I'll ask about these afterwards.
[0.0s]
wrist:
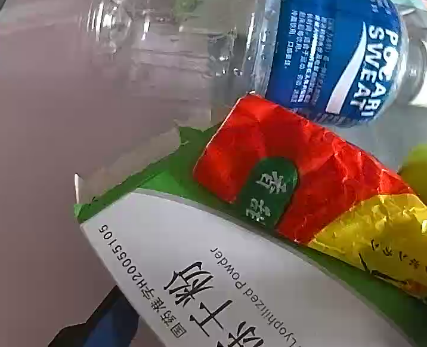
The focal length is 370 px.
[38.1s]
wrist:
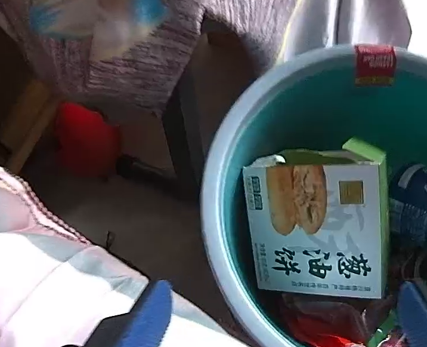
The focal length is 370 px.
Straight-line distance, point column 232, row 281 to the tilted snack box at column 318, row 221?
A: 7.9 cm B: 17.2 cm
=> A
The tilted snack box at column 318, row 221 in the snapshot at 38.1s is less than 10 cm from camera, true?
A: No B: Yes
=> A
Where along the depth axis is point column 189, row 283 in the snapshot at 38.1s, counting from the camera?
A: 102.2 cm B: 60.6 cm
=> B
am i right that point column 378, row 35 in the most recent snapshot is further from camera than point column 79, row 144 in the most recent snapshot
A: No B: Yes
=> A
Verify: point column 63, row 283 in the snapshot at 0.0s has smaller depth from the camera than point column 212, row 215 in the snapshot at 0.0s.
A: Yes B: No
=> B
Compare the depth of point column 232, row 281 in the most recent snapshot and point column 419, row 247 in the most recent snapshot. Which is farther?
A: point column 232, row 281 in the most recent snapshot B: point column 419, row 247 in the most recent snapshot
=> B
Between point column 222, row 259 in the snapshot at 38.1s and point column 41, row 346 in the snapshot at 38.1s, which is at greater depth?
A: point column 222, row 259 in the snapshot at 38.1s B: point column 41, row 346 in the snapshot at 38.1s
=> A
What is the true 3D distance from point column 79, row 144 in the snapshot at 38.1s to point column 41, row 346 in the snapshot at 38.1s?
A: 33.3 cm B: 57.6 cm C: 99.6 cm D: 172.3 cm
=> B
